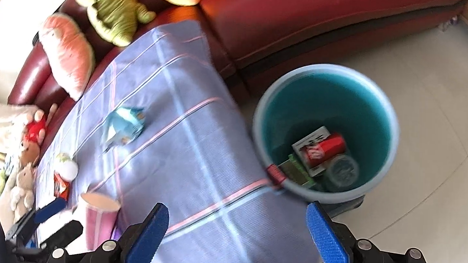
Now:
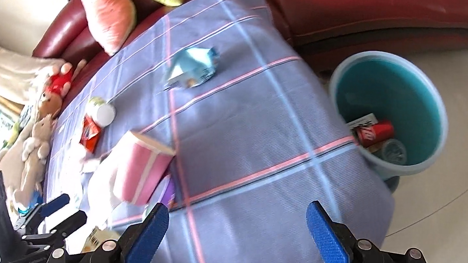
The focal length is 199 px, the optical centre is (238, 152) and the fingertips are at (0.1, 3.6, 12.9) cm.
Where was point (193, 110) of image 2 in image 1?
[130, 166]
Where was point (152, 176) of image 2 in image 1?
[103, 230]
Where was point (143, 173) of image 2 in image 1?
[95, 229]
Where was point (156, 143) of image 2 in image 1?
[105, 199]
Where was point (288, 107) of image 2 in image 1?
[200, 158]
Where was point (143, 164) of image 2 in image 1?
[94, 222]
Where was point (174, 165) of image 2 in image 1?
[121, 217]
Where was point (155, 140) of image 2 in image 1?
[105, 196]
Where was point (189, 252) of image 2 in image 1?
out of view
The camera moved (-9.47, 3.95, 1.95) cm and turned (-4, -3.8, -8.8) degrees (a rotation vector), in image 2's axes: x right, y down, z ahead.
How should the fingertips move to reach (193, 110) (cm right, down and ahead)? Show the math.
In image 1: (130, 166)
Lens distortion: too large to triangulate
Depth by eye ≈ 29.5 cm
Right of the camera ≈ -6.9 cm
Down from the camera ≈ -6.4 cm
From the fingertips = (right, down, depth) - fingertips = (-6.9, -6.4, 29.5) - (0.1, 3.6, 12.9) = (-7.0, -10.0, 16.6) cm
Between the fingers? no
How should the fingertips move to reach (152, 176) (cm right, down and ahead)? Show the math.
In image 1: (103, 230)
Lens distortion: too large to triangulate
Depth by eye ≈ 23.7 cm
Right of the camera ≈ -11.0 cm
Down from the camera ≈ 3.1 cm
From the fingertips = (right, down, depth) - fingertips = (-11.0, 3.1, 23.7) - (0.1, 3.6, 12.9) = (-11.1, -0.5, 10.8) cm
Between the fingers? no
